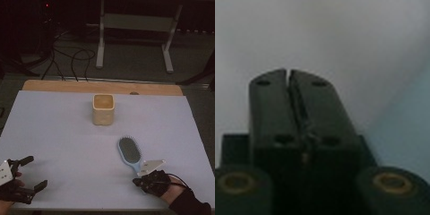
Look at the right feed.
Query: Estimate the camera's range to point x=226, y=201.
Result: 6.8 cm
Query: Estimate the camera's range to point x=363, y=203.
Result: 7.3 cm
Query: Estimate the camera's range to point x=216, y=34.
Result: 12.7 cm
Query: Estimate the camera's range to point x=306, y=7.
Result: 13.3 cm
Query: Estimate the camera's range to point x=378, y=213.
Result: 7.0 cm
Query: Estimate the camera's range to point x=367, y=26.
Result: 13.4 cm
